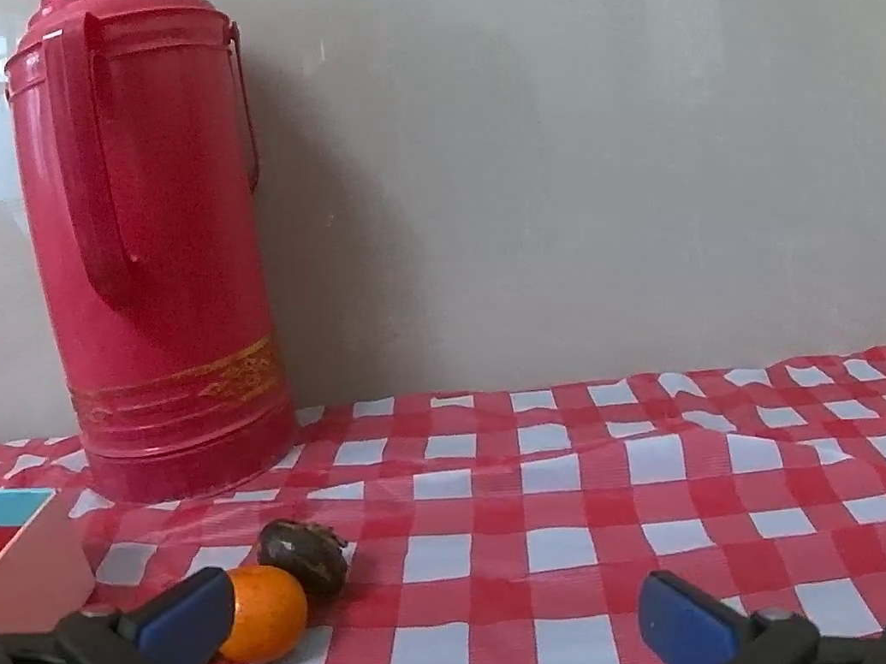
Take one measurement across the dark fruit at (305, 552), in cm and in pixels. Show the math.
Real span ≈ 4.1 cm
Opposite edges: (264, 527), (346, 578)
Apparent span = sqrt((346 - 264)^2 + (578 - 527)^2) = 97 px
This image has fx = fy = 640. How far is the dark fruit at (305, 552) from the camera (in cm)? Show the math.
Depth = focal length * real span / apparent span = 640 * 4.1 / 97 = 27.1 cm
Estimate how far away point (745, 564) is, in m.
0.254
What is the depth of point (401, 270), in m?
0.461
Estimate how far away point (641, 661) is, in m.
0.217
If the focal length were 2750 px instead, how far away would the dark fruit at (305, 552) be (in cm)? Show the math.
Depth = focal length * real span / apparent span = 2750 * 4.1 / 97 = 116.2 cm
